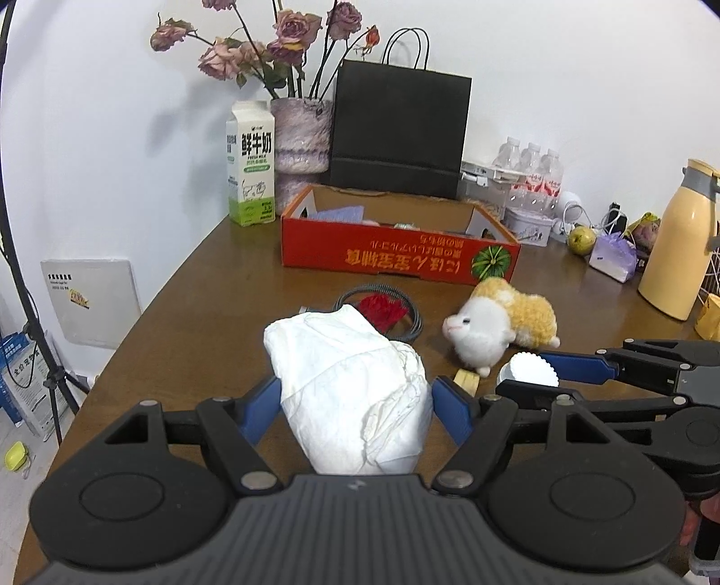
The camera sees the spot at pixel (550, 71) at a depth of 56.9 centimeters.
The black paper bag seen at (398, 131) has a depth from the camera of 56.5 centimeters.
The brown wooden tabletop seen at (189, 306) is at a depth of 34.3 centimeters.
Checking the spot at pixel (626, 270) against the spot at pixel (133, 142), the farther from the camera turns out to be the spot at pixel (133, 142).
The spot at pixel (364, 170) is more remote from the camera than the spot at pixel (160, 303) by 25.8 centimeters.
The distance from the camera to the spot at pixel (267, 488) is 5.7 centimeters.
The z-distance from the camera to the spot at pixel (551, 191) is 68.2 centimeters.
